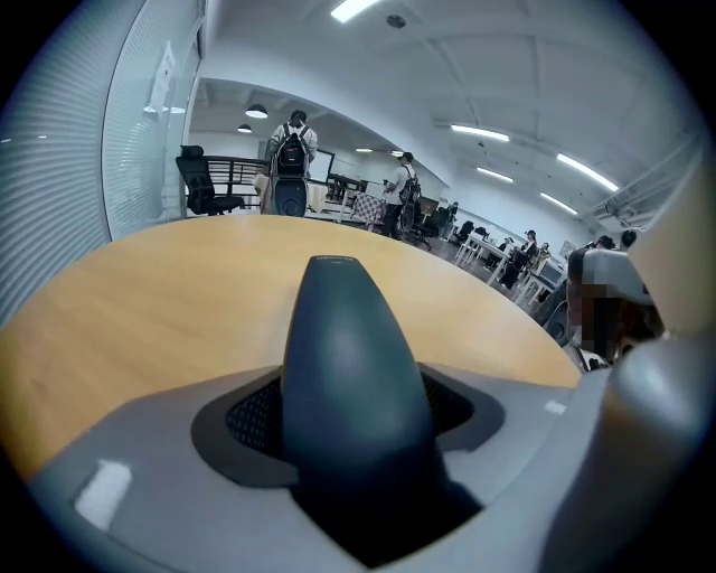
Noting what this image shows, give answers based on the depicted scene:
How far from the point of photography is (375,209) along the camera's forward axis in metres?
2.875

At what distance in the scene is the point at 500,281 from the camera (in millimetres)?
3703

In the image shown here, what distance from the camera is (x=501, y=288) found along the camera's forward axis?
3382mm

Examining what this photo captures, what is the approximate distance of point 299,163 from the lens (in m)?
1.343

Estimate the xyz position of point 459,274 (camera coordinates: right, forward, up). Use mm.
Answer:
(274, 404, 26)

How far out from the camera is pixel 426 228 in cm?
398.5

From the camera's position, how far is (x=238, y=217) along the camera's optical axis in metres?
0.362

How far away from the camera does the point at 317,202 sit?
6.794ft

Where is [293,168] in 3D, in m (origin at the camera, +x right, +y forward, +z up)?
(-0.572, 1.346, 1.085)

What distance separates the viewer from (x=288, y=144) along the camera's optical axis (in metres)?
1.208

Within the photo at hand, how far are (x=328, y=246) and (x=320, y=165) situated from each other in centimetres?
224.6

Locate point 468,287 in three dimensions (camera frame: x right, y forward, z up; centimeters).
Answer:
(26.2, 35.0, -0.6)

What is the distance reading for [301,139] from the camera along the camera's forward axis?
1.252 metres
